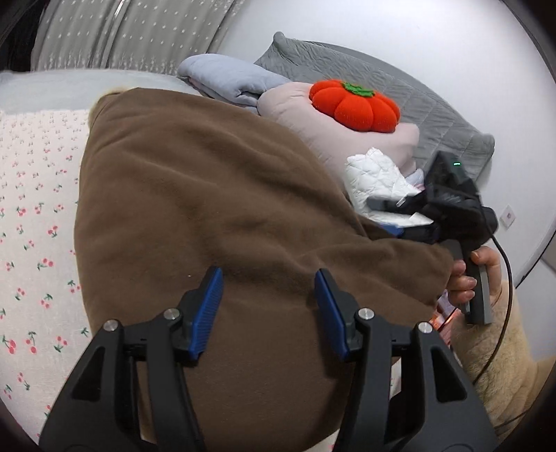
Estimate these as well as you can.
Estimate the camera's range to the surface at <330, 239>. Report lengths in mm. 148 mm.
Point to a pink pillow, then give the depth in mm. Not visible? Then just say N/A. <295, 108>, 594 mm
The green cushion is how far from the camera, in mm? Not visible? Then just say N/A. N/A
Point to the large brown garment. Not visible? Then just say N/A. <209, 195>
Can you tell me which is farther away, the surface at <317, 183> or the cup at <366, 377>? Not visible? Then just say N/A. N/A
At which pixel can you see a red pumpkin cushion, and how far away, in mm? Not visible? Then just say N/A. <354, 104>, 563 mm
